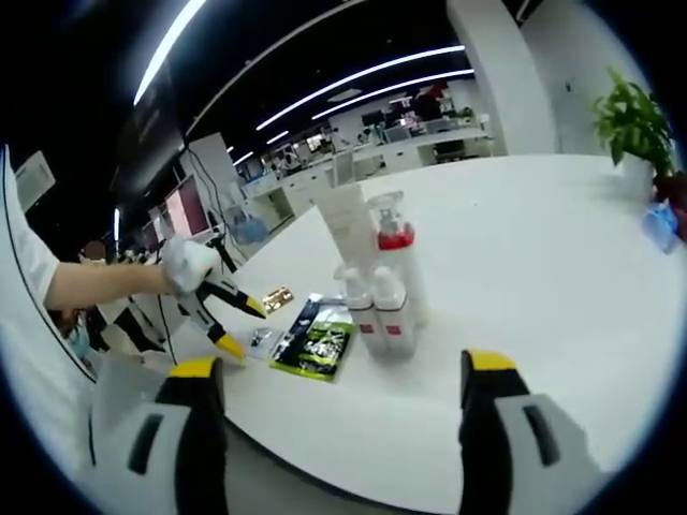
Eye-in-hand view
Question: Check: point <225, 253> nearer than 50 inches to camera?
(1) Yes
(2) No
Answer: 1

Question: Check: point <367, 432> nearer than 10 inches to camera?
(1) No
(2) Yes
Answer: 2

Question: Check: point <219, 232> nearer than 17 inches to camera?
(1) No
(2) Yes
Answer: 1

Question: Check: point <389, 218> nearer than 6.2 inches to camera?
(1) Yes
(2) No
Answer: 2

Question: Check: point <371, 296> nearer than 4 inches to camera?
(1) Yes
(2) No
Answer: 2

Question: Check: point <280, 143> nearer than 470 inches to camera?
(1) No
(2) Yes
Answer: 2

